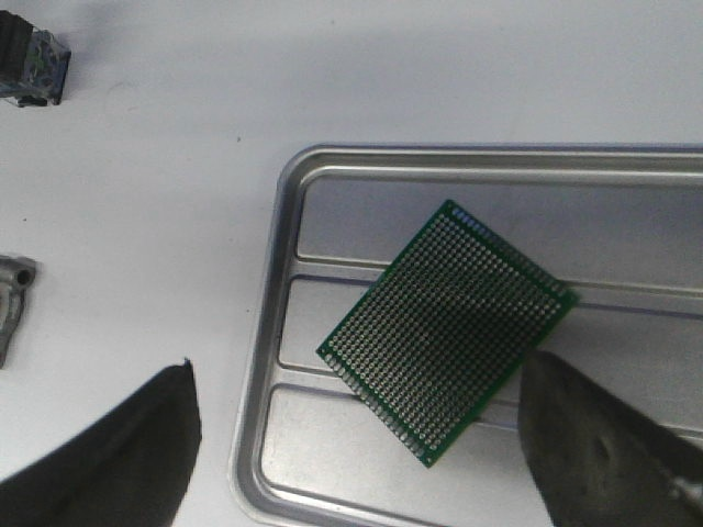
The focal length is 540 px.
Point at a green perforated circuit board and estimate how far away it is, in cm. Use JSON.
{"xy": [443, 328], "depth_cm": 20.3}
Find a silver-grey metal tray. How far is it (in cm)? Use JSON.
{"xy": [609, 220], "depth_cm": 19.6}
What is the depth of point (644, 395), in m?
0.181
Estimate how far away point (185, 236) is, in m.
0.251
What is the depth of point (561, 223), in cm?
20.1
